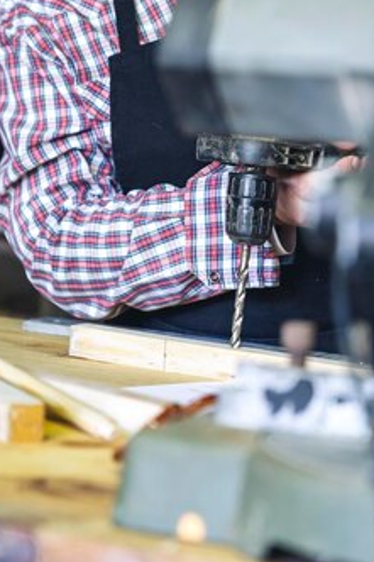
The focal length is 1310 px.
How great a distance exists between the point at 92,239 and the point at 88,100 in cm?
27

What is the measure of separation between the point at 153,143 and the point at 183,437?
1278mm

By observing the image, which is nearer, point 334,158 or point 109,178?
point 334,158

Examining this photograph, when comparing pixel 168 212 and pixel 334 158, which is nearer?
pixel 334 158

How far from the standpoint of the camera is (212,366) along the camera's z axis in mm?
1589

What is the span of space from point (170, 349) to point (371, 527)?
815mm

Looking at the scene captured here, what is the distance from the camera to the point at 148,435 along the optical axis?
0.92 m

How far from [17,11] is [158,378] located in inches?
33.2

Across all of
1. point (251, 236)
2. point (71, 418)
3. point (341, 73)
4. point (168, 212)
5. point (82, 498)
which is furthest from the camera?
point (168, 212)

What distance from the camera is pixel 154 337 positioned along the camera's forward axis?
1.63 m

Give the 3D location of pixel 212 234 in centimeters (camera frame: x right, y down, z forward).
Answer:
(4, -7, 189)

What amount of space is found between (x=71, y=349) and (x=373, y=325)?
94cm

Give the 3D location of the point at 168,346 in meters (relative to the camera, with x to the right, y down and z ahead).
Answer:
(-0.02, 0.08, 1.61)

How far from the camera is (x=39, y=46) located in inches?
82.6

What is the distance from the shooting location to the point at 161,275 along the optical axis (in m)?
1.95

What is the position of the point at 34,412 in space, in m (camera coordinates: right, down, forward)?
(-0.14, 0.12, 1.19)

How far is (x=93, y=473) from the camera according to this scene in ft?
3.58

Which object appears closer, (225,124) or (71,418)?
(225,124)

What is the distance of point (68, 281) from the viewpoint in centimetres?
202

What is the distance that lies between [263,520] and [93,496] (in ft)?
0.65

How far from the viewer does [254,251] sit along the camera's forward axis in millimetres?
1922

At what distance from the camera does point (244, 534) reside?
0.87 metres

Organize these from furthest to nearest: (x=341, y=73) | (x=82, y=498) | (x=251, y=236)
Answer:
(x=251, y=236), (x=82, y=498), (x=341, y=73)
